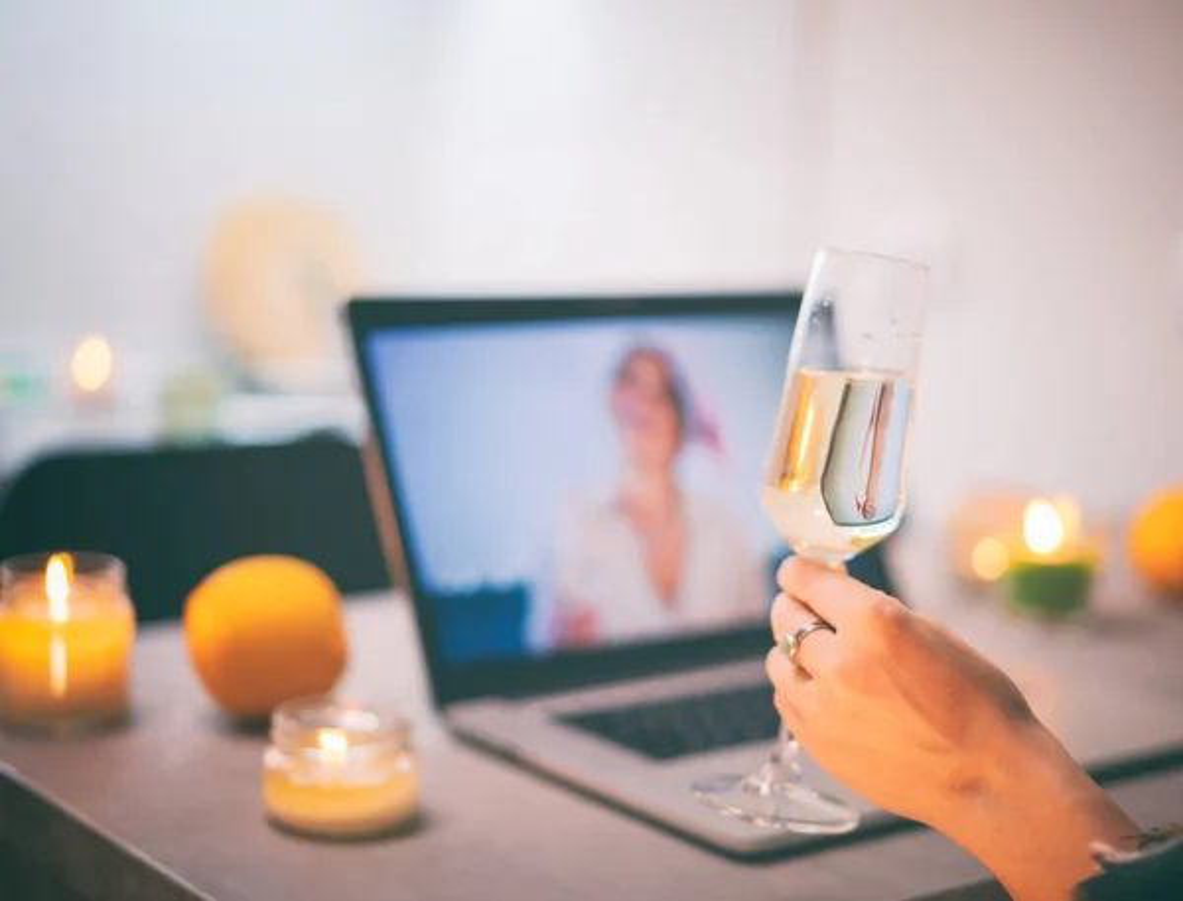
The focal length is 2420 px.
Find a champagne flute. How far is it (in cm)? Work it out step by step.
Position in the image: (835, 474)
Edge pixels: (771, 825), (874, 257)
Apparent size = √((874 - 771)² + (825 - 257)²) = 577 px
Actual size ≈ 23.6 cm
Distance = focal length · actual size / apparent size = 2420 · 23.6 / 577 = 99.0 cm
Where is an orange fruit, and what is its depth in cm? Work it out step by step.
Position in the image: (265, 633)
Edge pixels: (194, 665), (340, 600)
Apparent size = √((340 - 194)² + (665 - 600)²) = 160 px
Actual size ≈ 7.3 cm
Distance = focal length · actual size / apparent size = 2420 · 7.3 / 160 = 110.4 cm
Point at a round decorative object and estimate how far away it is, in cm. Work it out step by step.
Position in the image: (280, 282)
Edge pixels: (278, 200), (282, 369)
Apparent size = √((282 - 278)² + (369 - 200)²) = 169 px
Actual size ≈ 20.8 cm
Distance = focal length · actual size / apparent size = 2420 · 20.8 / 169 = 297.8 cm
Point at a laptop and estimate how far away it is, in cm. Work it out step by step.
Position in the image: (594, 533)
Edge pixels: (507, 300), (716, 848)
Apparent size = √((716 - 507)² + (848 - 300)²) = 587 px
Actual size ≈ 29.0 cm
Distance = focal length · actual size / apparent size = 2420 · 29.0 / 587 = 119.6 cm
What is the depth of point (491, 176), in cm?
316.0
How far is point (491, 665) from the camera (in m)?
1.161
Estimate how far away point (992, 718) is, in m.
0.910
